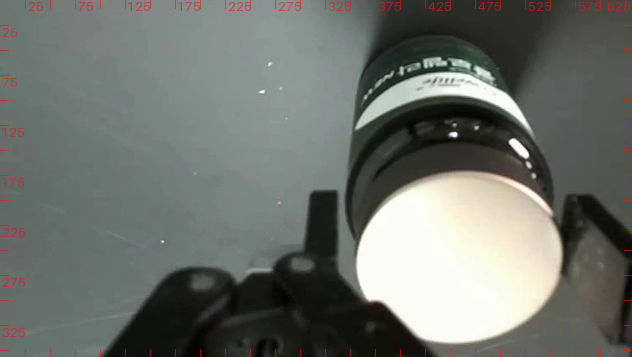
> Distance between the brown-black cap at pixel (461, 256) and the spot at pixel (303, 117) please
12.9 cm
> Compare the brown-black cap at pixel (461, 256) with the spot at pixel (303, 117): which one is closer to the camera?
the brown-black cap at pixel (461, 256)
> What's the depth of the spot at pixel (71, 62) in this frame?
27.3 cm
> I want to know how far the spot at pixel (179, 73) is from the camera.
27.0 cm
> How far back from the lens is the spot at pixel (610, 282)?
13.4 cm
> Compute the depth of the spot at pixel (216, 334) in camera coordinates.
10.9 cm
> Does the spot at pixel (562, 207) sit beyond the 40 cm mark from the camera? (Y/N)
N
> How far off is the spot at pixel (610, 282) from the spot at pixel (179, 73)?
19.6 cm
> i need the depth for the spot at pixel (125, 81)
27.4 cm
